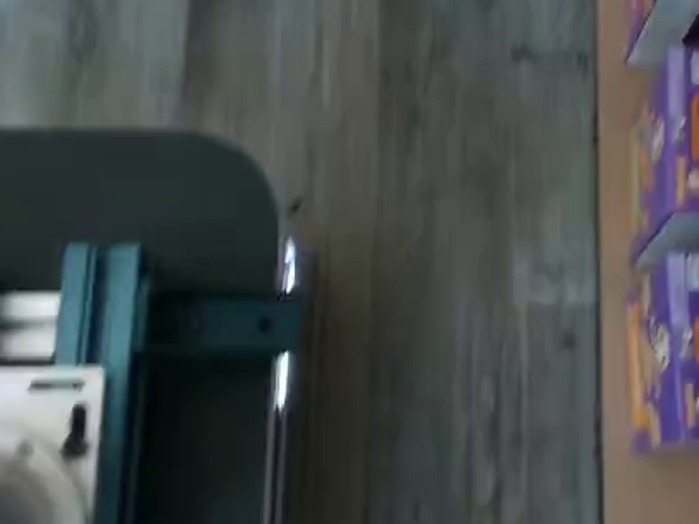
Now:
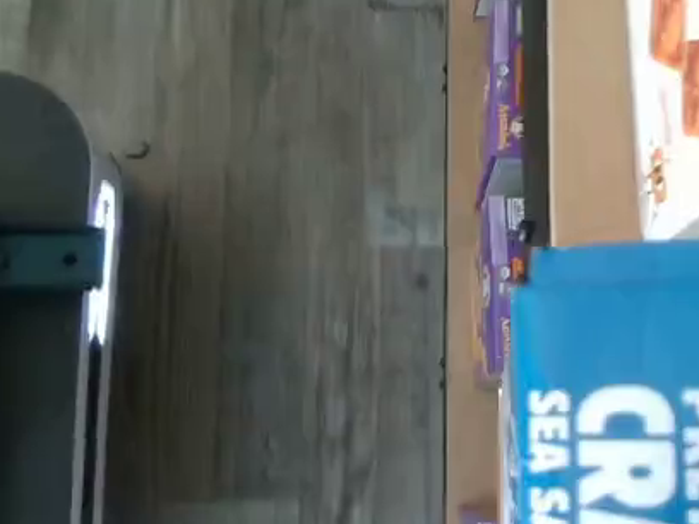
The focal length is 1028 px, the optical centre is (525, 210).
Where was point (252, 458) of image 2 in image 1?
[402, 522]
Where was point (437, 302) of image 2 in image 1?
[588, 362]
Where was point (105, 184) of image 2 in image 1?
[289, 245]
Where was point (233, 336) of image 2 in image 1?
[382, 394]
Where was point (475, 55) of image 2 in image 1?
[628, 107]
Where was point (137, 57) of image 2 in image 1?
[287, 111]
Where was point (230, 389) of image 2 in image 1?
[379, 450]
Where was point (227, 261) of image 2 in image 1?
[375, 317]
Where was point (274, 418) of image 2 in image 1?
[424, 481]
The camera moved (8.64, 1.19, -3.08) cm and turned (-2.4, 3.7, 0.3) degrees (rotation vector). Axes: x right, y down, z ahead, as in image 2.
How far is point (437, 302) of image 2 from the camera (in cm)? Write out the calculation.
In image 1: (588, 362)
Lens distortion: small
With the camera's turn undone = (588, 362) rotated by (2.4, -3.7, -0.3) degrees = (522, 318)
Parallax in x = 522 − 437 = 85 px
Pixels from centre = 522 − 525 = -3 px
Depth = (focal length × move right − pixels from centre × move ahead) / parallax = (1028 × 8.64 − (-3) × (-3.08)) / 85 = (8881.92 − 9.24) / 85 = 8872.68 / 85 = 104.4 cm
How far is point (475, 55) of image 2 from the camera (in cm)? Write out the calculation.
In image 1: (628, 107)
Lens distortion: small
With the camera's turn undone = (628, 107) rotated by (2.4, -3.7, -0.3) degrees = (561, 63)
Parallax in x = 561 − 475 = 86 px
Pixels from centre = 561 − 525 = 36 px
Depth = (focal length × move right − pixels from centre × move ahead) / parallax = (1028 × 8.64 − 36 × (-3.08)) / 86 = (8881.92 − (-110.88)) / 86 = 8992.8 / 86 = 104.6 cm
